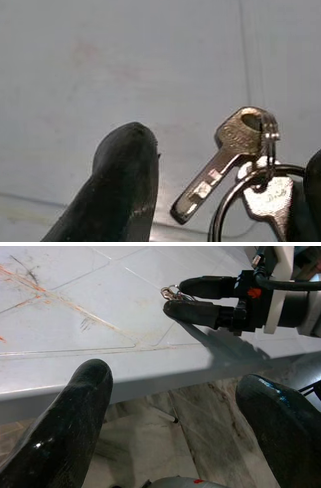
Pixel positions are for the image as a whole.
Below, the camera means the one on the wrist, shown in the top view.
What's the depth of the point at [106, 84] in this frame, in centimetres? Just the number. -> 12.2
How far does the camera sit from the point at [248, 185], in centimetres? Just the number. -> 10.9
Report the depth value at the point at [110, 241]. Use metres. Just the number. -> 0.064
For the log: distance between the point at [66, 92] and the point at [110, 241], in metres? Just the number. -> 0.064
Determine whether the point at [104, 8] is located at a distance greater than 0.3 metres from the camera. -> no
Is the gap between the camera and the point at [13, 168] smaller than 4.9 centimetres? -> no
